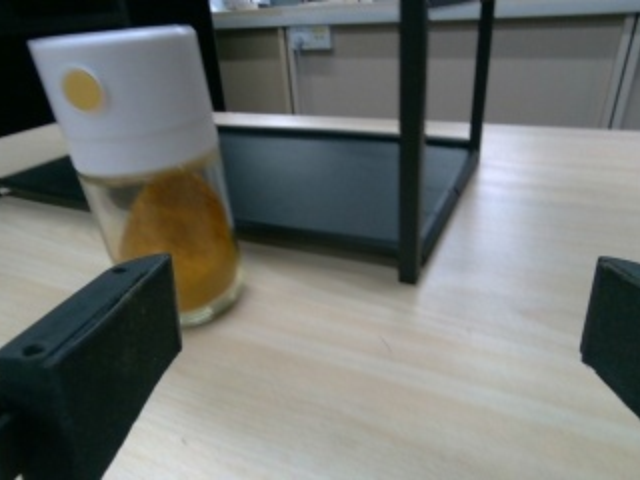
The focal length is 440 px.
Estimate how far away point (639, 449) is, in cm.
16.9
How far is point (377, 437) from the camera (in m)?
0.177
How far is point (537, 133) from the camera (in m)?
0.544
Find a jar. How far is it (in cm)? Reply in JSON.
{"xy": [121, 75], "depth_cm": 18.8}
